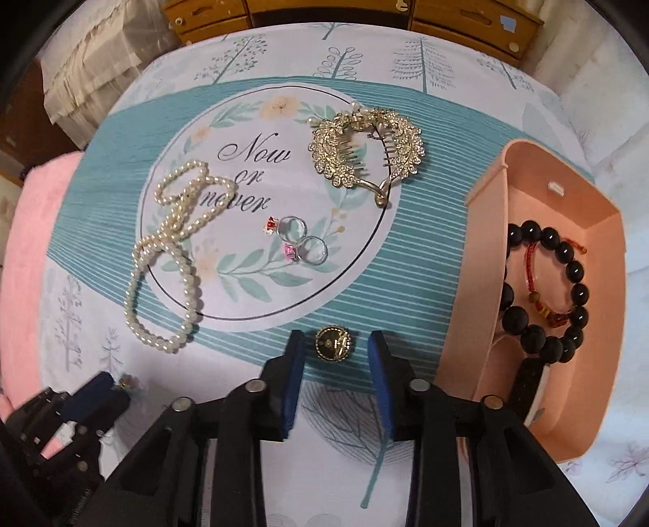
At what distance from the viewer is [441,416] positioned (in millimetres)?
62

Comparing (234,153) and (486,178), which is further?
(234,153)

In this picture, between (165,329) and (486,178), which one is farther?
(165,329)

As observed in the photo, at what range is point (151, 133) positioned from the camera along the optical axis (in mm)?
170

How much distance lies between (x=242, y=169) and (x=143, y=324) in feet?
0.431

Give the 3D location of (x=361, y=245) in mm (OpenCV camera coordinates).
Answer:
(14, -19, 138)

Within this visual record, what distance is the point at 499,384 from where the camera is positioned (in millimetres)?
118

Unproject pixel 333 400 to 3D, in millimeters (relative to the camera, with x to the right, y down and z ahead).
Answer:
(-1, 66, 125)

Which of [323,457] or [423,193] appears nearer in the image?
[323,457]

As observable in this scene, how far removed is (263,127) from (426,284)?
0.160 metres

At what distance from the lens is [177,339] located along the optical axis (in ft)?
0.421

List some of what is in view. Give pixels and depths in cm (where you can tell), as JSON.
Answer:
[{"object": "peach box", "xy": [482, 251], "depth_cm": 10.7}, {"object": "black bead bracelet", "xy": [580, 294]}, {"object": "thin red bracelet", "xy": [531, 271]}, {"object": "round gold brooch", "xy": [334, 344], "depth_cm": 12.9}, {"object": "gold leaf-shaped hair comb", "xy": [364, 150], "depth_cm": 14.9}, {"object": "tangled pearl necklace", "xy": [170, 260]}]

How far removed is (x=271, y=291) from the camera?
13.6 centimetres

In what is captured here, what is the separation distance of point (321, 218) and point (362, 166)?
0.045 m

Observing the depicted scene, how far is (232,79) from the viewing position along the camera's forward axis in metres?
0.175

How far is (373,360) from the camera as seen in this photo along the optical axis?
0.105 metres

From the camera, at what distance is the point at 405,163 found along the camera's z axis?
5.35 inches

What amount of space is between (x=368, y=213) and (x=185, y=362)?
0.483 feet
